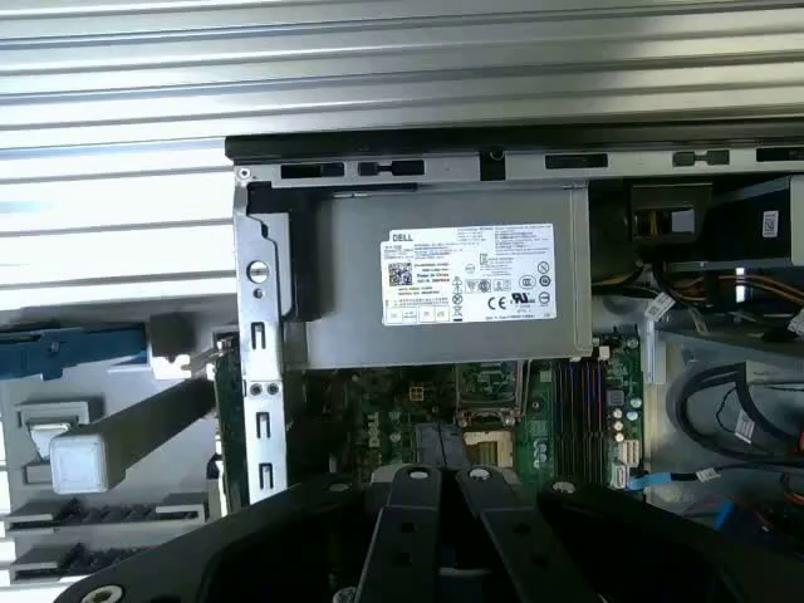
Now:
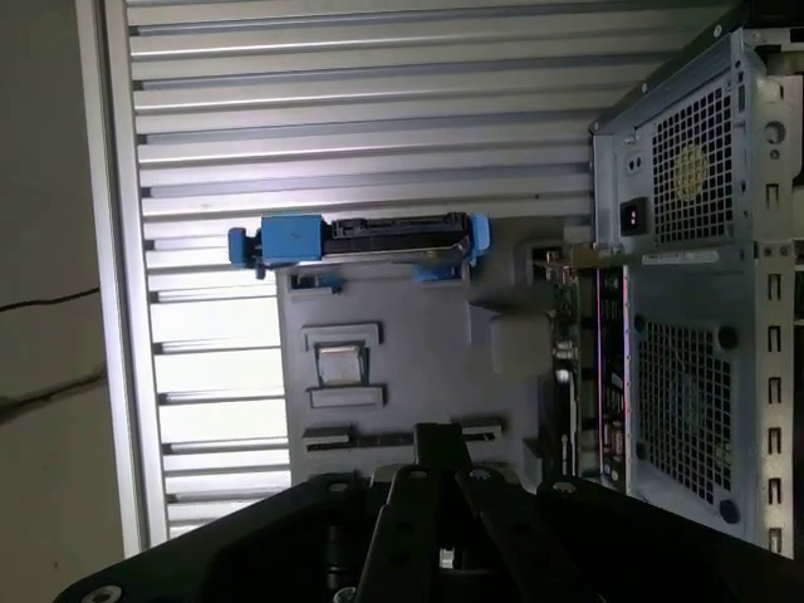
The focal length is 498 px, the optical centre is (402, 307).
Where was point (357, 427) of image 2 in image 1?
[80, 501]
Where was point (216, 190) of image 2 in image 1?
out of view
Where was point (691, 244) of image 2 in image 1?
hidden
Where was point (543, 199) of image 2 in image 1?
hidden
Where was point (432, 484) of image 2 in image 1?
on the gripper
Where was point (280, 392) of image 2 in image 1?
[8, 466]
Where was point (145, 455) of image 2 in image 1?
out of view
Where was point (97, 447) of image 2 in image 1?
hidden
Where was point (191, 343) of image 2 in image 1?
out of view
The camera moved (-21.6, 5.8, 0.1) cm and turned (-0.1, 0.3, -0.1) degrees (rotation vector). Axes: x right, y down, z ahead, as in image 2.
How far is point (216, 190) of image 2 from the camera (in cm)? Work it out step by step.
Match in image 1: out of view, so can't triangulate
Estimated depth: about 37.2 cm
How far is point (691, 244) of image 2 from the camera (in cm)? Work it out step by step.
Match in image 1: hidden, so can't triangulate
Estimated depth: about 27.2 cm
